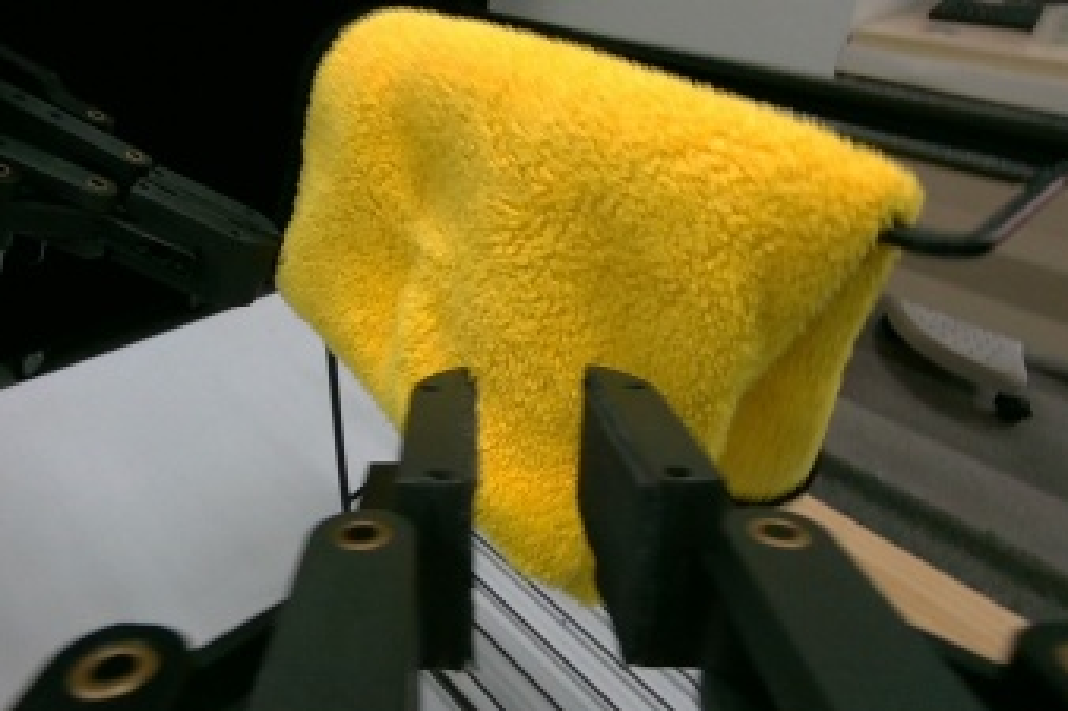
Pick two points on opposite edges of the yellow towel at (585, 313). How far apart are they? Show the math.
Physical span ≈ 14.1 cm
Edges: (298, 194), (829, 415)
Span in the image = √((829 - 298)² + (415 - 194)²) = 575 px
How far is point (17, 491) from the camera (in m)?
0.413
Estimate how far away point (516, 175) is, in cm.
14.6
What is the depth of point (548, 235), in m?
0.145
